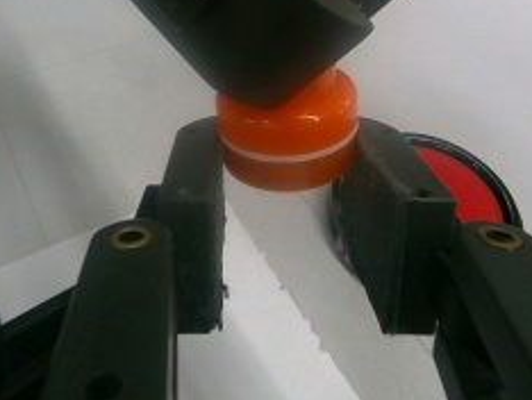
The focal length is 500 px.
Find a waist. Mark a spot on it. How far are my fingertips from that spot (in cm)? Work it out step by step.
Where the fingertips would meet: pixel (279, 160), depth ≈ 11.2 cm
Waist: pixel (287, 132), depth ≈ 7.2 cm
Forward = object depth − fingertip depth = 7.2 − 11.2 = -4.0 cm
Right of the fingertips ≈ -0.2 cm
Down from the fingertips ≈ -0.6 cm
Distance = √(forward² + right² + down²) = √((-4.0)² + (-0.2)² + (-0.6)²) = 4.0 cm
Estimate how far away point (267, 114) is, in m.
0.07
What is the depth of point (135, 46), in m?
0.25
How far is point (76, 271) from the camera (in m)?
0.17
